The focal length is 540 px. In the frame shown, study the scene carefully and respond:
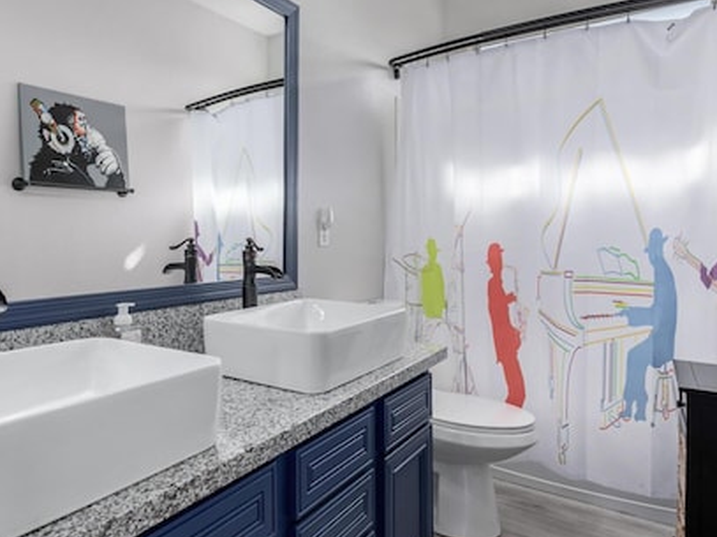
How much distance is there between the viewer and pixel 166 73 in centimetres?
141

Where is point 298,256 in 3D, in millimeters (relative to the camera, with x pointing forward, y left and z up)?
(1994, 230, 49)

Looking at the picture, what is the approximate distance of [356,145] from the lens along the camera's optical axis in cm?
240

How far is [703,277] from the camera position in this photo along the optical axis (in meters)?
2.17

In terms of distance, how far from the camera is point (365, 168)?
250 centimetres

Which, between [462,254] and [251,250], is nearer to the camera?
[251,250]

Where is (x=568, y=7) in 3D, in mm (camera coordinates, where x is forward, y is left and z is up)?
(2847, -1070, 1355)

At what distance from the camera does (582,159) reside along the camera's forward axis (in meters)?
2.36

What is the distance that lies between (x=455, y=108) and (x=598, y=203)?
0.76 metres

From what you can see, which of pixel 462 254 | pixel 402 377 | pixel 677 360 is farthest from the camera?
pixel 462 254

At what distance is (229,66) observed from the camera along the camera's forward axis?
164cm

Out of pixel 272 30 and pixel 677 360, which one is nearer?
pixel 272 30

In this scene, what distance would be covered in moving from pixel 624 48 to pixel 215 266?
73.2 inches

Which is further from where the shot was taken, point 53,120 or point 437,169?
point 437,169

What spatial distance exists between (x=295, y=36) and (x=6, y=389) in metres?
1.49

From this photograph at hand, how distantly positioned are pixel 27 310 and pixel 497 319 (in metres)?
1.99

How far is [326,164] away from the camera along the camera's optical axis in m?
2.16

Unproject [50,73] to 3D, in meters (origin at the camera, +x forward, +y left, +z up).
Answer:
(1.11, 0.70, 0.44)

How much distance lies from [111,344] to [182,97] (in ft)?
2.49

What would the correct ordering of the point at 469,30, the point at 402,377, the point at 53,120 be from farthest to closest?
the point at 469,30 > the point at 402,377 > the point at 53,120

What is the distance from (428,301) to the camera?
267cm

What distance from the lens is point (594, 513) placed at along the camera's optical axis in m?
2.51

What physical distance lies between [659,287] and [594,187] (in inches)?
18.1
